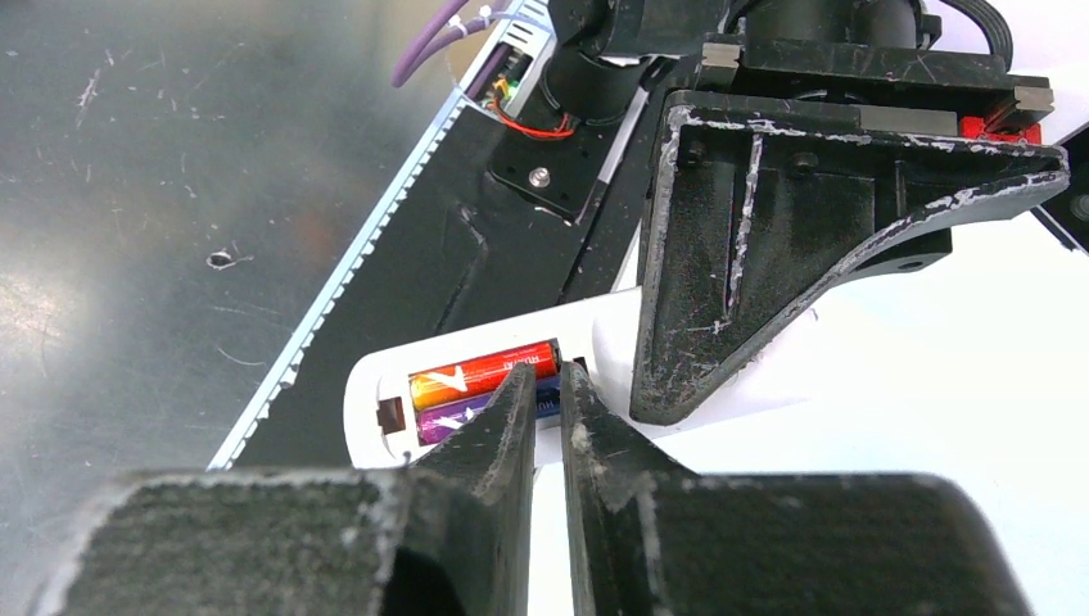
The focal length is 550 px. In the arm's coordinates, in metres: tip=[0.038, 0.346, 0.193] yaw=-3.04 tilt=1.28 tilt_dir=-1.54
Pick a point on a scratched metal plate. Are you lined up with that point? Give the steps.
Scratched metal plate: pixel (154, 193)
Spot straight below the gripper: (470, 458)
Error right in the picture ≈ -0.193 m
Error up in the picture ≈ 0.142 m
Picture right, in the arm's axes = (cos(yaw), sin(yaw)) = (cos(-3.04), sin(-3.04)) = (-0.995, -0.101)
Picture up, in the arm's axes = (-sin(yaw), cos(yaw)) = (0.101, -0.995)
Move = error right · picture right + error up · picture up = -0.193 · (-0.995, -0.101) + 0.142 · (0.101, -0.995) = (0.206, -0.122) m
Goal = tip + move = (0.038, 0.346) + (0.206, -0.122) = (0.244, 0.224) m
Distance to move = √(0.206² + (-0.122)²) = 0.239 m
Lined up (within 0.02 m)? 0.239 ≥ 0.02, so no
